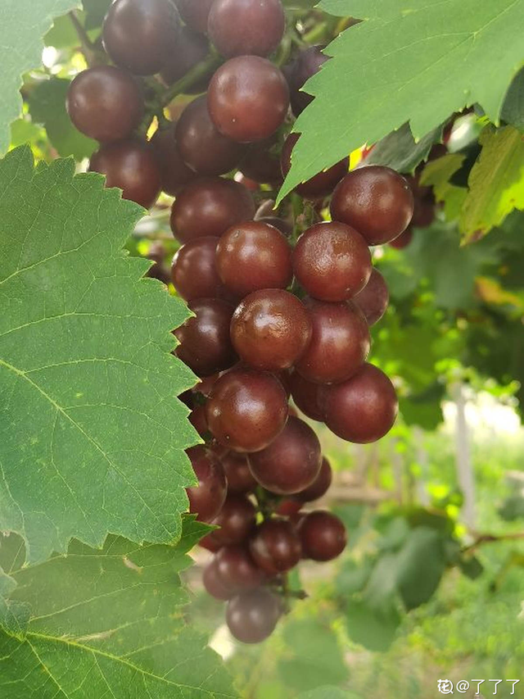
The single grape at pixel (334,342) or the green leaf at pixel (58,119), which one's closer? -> Comparing the green leaf at pixel (58,119) and the single grape at pixel (334,342), the smaller distance from the camera belongs to the single grape.
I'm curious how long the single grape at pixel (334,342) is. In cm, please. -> Physically, the single grape at pixel (334,342) is about 2 centimeters in length.
